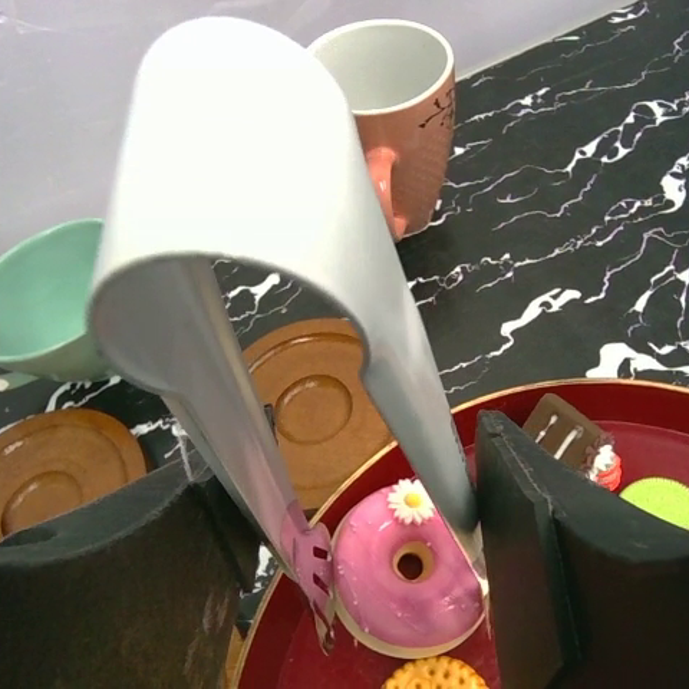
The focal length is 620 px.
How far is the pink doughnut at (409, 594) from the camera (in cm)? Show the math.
Real size ≈ 6.5 cm
Opposite edges: (355, 506), (440, 653)
Apparent size = √((440 − 355)² + (653 − 506)²) = 170 px
Distance from the camera = focal length × real size / apparent size = 620 × 6.5 / 170 = 23.7 cm
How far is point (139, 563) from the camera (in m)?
0.07
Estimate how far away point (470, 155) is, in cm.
42.3
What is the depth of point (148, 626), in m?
0.07
